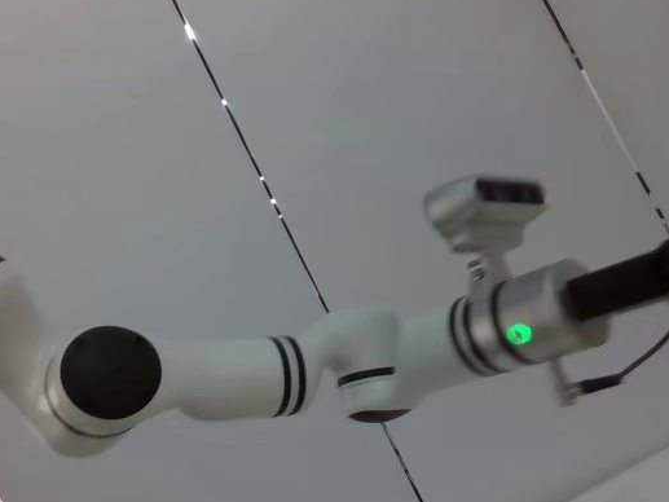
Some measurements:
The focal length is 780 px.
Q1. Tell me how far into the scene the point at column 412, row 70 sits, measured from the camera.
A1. 96.8 cm

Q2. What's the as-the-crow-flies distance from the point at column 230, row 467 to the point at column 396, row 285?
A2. 29.1 cm

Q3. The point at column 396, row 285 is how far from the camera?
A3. 94.2 cm

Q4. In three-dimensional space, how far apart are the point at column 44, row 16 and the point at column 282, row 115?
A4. 30.4 cm

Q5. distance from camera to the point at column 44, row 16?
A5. 93.5 cm

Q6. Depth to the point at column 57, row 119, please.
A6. 92.2 cm

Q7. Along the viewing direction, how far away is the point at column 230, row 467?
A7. 91.5 cm

